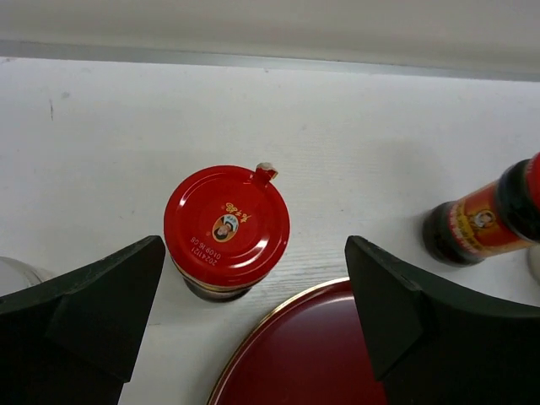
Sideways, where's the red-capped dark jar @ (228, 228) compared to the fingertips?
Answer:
1.3 cm left
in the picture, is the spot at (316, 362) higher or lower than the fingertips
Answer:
lower
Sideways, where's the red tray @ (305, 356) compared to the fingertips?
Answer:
4.0 cm right
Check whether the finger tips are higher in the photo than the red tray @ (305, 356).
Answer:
yes
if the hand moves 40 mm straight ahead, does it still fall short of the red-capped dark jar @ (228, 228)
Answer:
no
